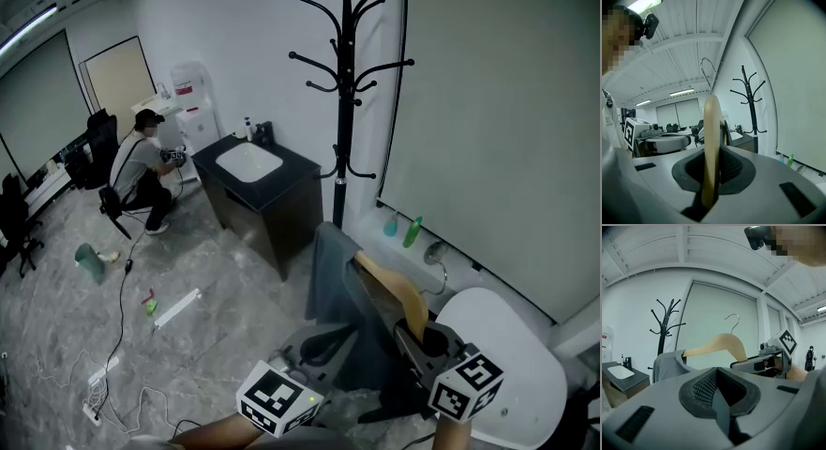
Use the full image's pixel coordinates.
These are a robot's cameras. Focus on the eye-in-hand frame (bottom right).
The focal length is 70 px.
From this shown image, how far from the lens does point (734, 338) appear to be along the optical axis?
0.164 metres

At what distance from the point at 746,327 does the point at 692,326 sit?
3.507ft

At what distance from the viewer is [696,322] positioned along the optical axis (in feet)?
3.660

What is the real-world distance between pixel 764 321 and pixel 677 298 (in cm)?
175.8

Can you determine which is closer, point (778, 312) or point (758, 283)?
point (758, 283)

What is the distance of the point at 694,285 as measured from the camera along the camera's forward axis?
1.204 metres

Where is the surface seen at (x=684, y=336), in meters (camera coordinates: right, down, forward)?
(-0.487, -0.021, 1.052)

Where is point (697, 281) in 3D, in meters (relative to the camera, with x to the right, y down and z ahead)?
(-0.371, -1.230, 1.188)

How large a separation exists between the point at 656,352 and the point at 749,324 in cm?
174.6

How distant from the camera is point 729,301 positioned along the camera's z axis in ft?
4.235

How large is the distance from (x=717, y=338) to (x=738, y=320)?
1245 millimetres

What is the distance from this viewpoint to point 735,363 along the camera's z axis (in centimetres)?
16.0

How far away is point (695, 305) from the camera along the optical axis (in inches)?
45.34

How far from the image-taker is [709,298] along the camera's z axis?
1.218 m

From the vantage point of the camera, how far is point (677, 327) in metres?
0.993

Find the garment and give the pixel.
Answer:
(669, 363)

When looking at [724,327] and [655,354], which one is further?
[724,327]

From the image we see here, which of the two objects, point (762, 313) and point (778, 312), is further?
point (778, 312)
